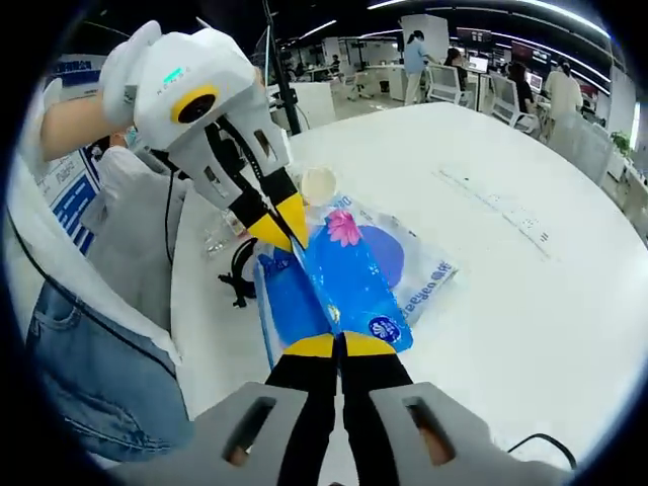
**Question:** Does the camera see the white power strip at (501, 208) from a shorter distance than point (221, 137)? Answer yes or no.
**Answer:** no

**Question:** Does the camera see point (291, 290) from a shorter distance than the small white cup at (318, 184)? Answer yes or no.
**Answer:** yes

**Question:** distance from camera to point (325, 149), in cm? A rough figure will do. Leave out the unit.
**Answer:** 53

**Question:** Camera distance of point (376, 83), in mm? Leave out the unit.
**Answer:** 3753

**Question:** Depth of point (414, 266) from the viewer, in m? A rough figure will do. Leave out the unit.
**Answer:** 0.24

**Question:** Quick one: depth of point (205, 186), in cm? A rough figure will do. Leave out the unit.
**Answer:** 13

